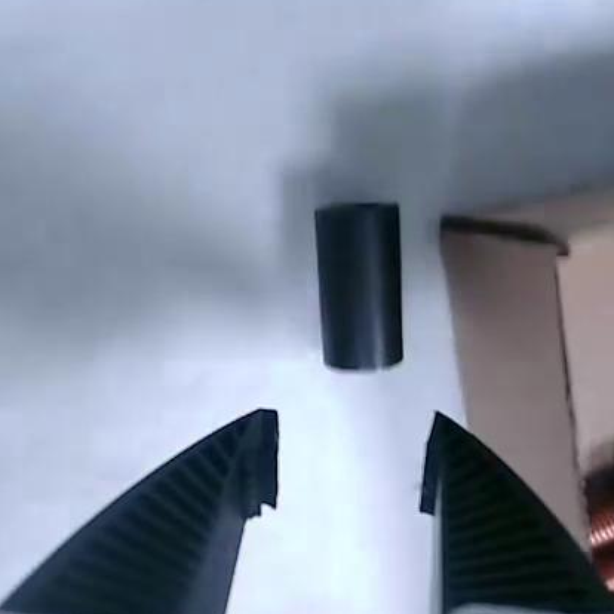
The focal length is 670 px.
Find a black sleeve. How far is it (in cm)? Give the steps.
Pixel: (361, 282)
Edges: (356, 204), (363, 370)
Span in the image = sqrt((363 - 356)^2 + (370 - 204)^2) = 166 px
Real span: about 3.4 cm
Depth = focal length * real span / span in the image = 670 * 3.4 / 166 = 13.7 cm
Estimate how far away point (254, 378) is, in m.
0.151
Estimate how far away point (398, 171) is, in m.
0.147
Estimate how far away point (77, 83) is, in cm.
13.1
